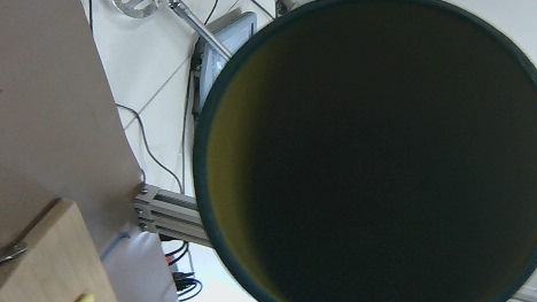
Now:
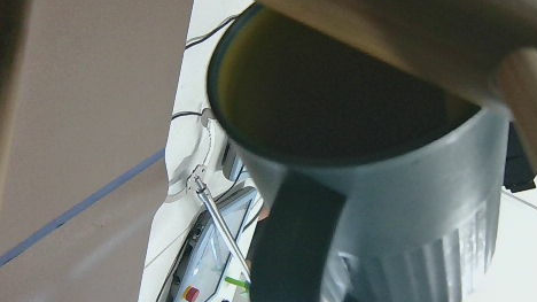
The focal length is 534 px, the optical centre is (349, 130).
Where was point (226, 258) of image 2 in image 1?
hidden
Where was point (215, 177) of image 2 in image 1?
out of view
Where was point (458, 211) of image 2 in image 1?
out of view
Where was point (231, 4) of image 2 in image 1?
out of view
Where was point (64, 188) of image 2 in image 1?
out of view
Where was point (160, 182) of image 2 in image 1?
out of view
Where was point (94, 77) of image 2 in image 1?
out of view
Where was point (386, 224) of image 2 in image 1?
out of view
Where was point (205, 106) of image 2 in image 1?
out of view
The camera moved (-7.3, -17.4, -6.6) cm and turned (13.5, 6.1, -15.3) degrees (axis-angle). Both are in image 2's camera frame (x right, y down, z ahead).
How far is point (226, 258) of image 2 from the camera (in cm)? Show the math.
Match in image 1: hidden, so can't triangulate
Depth by eye ~ 121.8 cm
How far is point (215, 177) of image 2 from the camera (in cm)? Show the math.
Match in image 1: out of view, so can't triangulate
Depth by eye ~ 100.2 cm
